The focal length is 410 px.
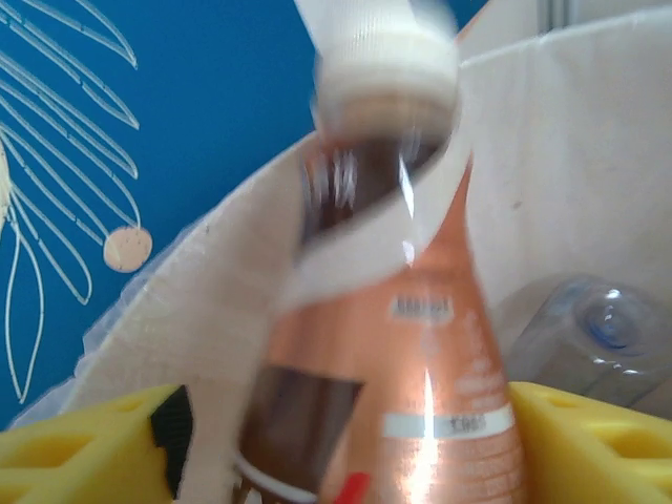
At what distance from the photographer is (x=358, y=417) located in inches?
2.74

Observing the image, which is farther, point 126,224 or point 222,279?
point 126,224

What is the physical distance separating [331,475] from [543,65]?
0.433 ft

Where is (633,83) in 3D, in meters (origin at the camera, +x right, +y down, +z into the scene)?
(0.091, -0.051, 0.125)

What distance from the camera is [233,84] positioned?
0.317 metres

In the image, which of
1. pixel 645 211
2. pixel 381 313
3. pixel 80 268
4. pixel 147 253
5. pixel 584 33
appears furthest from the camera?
pixel 147 253

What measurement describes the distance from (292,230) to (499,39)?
0.525 metres

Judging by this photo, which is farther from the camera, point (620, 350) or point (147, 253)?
point (147, 253)

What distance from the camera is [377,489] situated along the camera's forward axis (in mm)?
66

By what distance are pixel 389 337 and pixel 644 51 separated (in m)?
0.117

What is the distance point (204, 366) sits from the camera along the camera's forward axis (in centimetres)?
14.7

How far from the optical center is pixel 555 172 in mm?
156

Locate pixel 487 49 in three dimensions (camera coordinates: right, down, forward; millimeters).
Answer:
(196, -262, 532)

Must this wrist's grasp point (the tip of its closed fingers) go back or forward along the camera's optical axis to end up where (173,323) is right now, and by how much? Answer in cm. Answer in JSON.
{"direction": "forward", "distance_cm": 4.3}

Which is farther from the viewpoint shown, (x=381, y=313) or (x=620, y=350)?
(x=620, y=350)

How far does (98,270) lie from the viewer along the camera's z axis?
297mm

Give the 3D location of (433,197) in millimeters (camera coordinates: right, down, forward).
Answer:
(19, -10, 80)

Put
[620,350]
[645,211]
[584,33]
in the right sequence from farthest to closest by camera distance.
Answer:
[620,350]
[645,211]
[584,33]

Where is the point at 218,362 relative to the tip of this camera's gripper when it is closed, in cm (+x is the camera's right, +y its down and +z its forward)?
(-4.5, 0.6, 5.8)

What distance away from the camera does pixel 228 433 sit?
0.157 meters

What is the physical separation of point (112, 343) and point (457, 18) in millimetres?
500

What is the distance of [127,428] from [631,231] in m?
0.181

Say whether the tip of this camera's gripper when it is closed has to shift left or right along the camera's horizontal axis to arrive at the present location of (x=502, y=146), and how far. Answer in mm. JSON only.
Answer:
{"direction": "right", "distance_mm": 60}

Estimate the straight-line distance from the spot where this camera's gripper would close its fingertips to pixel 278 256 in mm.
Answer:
78

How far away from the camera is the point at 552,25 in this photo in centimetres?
59.6

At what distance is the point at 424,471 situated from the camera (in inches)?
2.66

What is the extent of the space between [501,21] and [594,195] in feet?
1.573
